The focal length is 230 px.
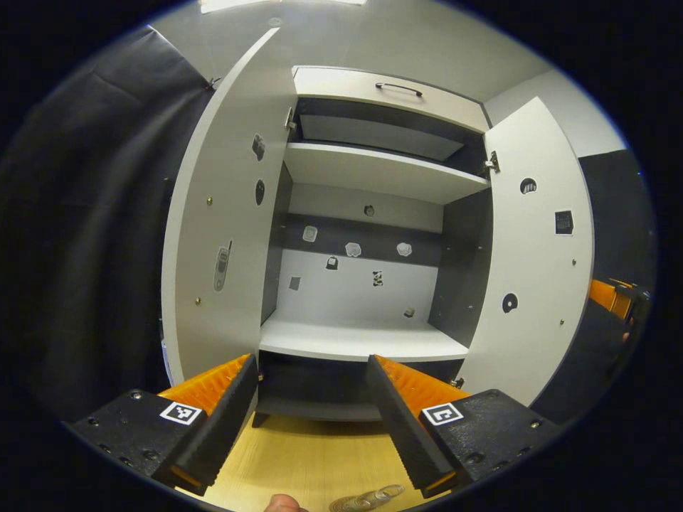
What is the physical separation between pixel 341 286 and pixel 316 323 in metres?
0.151

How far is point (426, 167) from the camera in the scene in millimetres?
437

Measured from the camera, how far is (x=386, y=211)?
2.212 ft

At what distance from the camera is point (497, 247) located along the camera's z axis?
0.399m

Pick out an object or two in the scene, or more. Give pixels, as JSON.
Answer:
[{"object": "bottle", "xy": [368, 496]}, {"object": "wooden tabletop", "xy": [308, 456]}]

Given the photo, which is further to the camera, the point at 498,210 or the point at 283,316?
the point at 283,316

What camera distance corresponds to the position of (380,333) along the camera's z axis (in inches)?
21.78

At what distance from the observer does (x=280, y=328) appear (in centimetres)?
48.6

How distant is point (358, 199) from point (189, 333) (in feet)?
2.000

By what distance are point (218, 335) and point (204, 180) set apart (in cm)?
18.2

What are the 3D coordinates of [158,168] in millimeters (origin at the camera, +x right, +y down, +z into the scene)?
(-561, -323, 489)

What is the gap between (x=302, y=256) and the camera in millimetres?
666

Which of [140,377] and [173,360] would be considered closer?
[173,360]

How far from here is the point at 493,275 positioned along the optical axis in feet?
1.306

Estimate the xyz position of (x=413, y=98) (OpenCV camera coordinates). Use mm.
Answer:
(192, -433, 408)

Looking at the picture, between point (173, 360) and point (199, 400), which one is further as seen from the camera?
point (173, 360)

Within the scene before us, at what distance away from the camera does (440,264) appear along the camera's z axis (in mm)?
682

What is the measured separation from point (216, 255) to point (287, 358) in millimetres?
531
